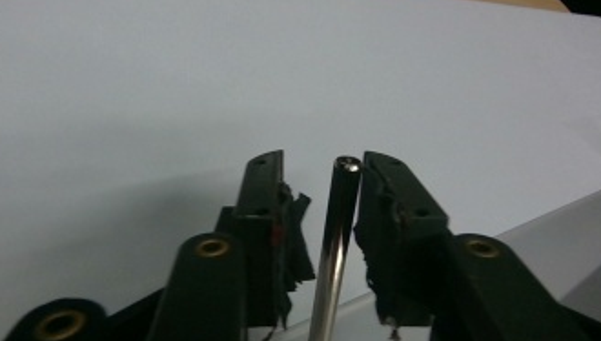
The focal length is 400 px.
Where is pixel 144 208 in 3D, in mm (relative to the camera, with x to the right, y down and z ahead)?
(-50, 12, 124)

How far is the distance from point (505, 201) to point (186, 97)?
0.550ft

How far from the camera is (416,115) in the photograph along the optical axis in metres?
0.214

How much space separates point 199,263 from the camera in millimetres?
64

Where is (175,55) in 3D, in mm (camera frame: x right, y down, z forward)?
(-52, -47, 162)

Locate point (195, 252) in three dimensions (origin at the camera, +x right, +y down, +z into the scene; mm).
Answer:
(-18, 14, 66)

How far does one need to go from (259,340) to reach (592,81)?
395 millimetres

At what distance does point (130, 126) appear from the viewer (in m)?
0.136

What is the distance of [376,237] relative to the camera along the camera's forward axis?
84 mm

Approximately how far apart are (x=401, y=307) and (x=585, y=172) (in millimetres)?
255

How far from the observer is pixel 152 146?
136 mm

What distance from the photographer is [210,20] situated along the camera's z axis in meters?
0.182

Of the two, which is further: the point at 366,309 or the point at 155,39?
the point at 155,39

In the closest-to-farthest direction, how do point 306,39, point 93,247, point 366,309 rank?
point 93,247, point 366,309, point 306,39

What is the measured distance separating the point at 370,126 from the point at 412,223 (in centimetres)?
12.4

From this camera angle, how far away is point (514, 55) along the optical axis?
31.3 cm

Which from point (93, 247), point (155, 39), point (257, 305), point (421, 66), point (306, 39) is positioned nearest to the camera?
point (257, 305)

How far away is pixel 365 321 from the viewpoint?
5.42 inches

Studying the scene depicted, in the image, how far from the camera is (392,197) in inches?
3.14

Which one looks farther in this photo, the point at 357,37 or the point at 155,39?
the point at 357,37

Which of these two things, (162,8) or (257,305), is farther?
(162,8)

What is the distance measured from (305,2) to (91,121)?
141mm

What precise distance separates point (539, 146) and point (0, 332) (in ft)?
0.932
